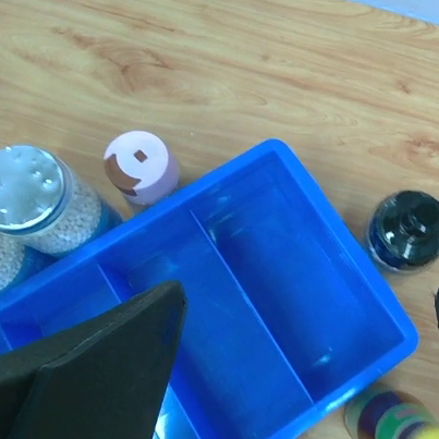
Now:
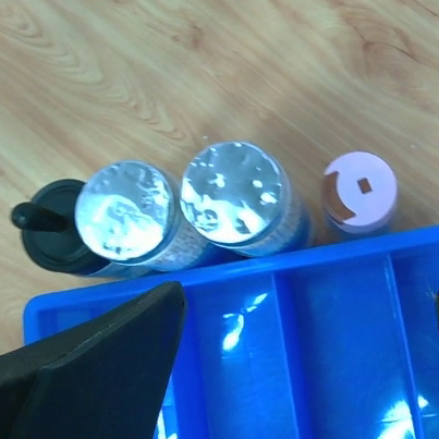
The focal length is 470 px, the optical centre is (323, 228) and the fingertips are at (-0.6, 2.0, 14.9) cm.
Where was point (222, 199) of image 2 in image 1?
[8, 196]
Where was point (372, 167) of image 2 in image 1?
[141, 140]
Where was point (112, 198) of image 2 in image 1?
out of view
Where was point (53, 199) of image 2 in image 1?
out of view
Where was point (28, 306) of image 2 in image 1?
out of view
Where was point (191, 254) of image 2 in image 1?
[9, 268]
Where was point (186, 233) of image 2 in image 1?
out of view
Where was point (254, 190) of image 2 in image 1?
[35, 180]
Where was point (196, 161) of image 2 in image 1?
out of view
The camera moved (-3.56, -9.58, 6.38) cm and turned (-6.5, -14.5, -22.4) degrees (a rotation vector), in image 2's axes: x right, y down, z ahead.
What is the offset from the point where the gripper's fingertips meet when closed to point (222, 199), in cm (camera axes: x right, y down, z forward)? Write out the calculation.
In image 1: (8, 196)
Lens distortion: small
Without the rotation = (8, 196) rotated by (6.5, 14.5, 22.4) degrees = (191, 64)
Disparity in y = 64 − 199 = -135 px
Pixels from centre = 64 − 228 = -164 px
Depth = (focal length × move down − pixels from centre × move ahead) / disparity = (470 × (-9.58) − (-164) × 6.38) / (-135) = (-4502.6 − (-1046.32)) / (-135) = -3456.28 / (-135) = 25.6 cm
Right of the camera = (x − centre x) × depth / focal length = (222 − 323) × 25.6 / 470 = -5.5 cm
Down from the camera = (y − centre y) × depth / focal length = (199 − 228) × 25.6 / 470 = -1.6 cm
From the fingertips = (right, down, depth) − fingertips = (-5.5, -1.6, 25.6) − (-0.6, 2.0, 14.9) = (-4.9, -3.6, 10.7) cm
If I closed now, would that point be between the fingertips? no
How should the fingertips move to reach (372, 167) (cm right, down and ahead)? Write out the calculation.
In image 1: (141, 140)
Lens distortion: small
Without the rotation = (141, 140) rotated by (6.5, 14.5, 22.4) degrees = (317, 51)
Disparity in y = 51 − 167 = -116 px
Pixels from centre = 51 − 228 = -177 px
Depth = (focal length × move down − pixels from centre × move ahead) / disparity = (470 × (-9.58) − (-177) × 6.38) / (-116) = (-4502.6 − (-1129.26)) / (-116) = -3373.34 / (-116) = 29.1 cm
Right of the camera = (x − centre x) × depth / focal length = (372 − 323) × 29.1 / 470 = 3.0 cm
Down from the camera = (y − centre y) × depth / focal length = (167 − 228) × 29.1 / 470 = -3.8 cm
From the fingertips = (right, down, depth) − fingertips = (3.0, -3.8, 29.1) − (-0.6, 2.0, 14.9) = (3.6, -5.8, 14.2) cm
If I closed now, would that point be between the fingertips? no
